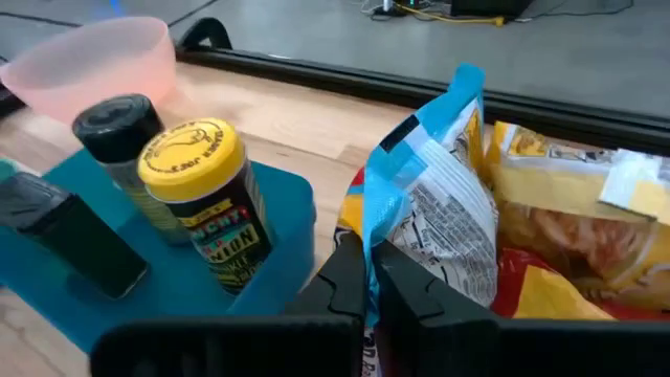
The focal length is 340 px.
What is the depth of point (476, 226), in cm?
11.1
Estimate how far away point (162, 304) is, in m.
0.230
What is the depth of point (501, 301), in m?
0.112
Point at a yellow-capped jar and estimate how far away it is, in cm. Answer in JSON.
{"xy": [194, 169], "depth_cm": 14.7}
